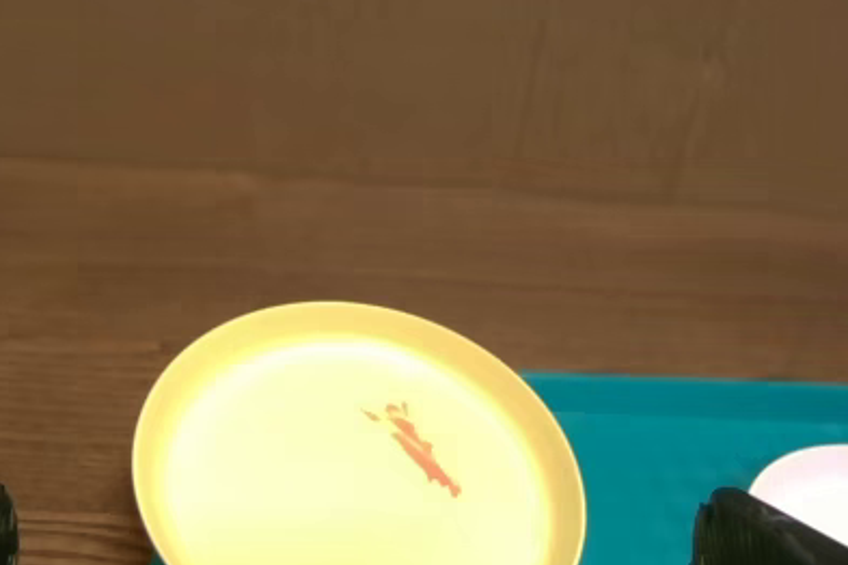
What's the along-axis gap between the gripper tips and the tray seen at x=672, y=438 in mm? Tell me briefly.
214mm more.
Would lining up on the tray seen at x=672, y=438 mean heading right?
yes
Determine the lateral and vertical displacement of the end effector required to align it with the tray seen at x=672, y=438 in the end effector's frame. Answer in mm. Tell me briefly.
You'd move 162mm to the right and 163mm down.
